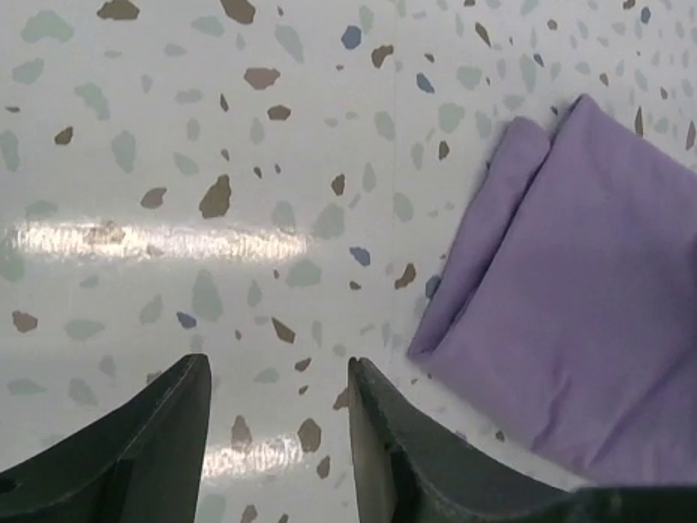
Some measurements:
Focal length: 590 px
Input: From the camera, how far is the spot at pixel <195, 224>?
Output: roughly 28.9 centimetres
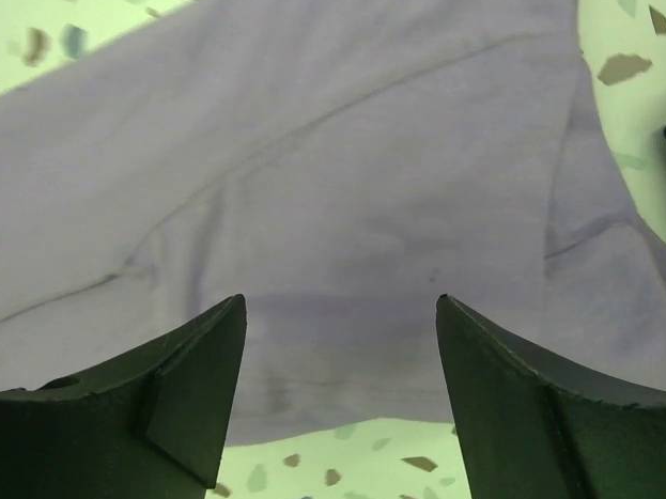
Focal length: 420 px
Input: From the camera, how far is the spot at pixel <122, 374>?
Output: roughly 8.0 centimetres
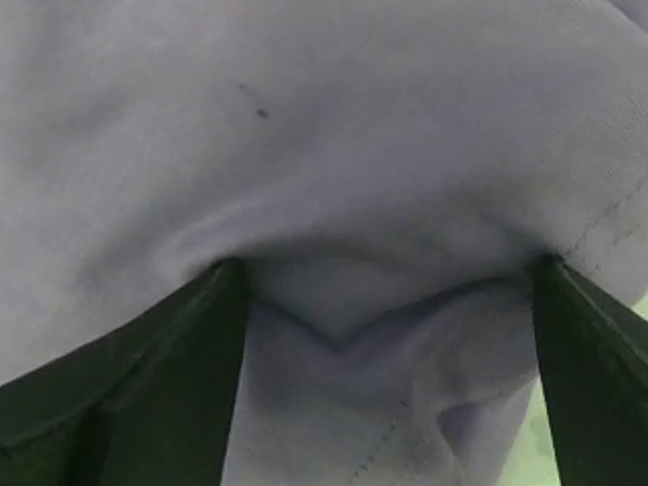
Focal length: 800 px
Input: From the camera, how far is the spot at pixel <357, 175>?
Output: roughly 14.3 centimetres
